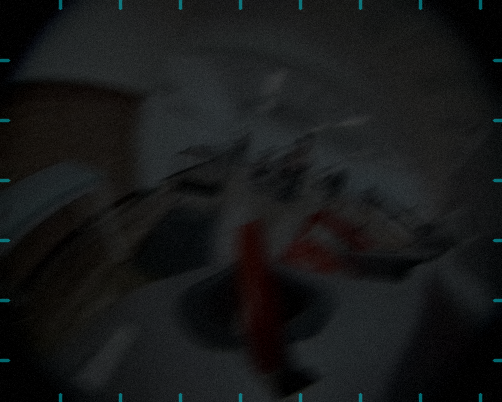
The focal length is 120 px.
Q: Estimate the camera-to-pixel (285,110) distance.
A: 4.71m
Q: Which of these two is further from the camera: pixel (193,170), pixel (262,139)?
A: pixel (262,139)
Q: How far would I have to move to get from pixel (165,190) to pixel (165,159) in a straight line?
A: 0.61m
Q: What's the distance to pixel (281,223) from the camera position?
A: 1.83m
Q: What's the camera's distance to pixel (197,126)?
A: 2.52m
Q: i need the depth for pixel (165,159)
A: 1.83m
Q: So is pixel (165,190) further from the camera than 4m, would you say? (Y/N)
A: N
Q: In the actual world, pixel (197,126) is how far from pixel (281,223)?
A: 2.97m
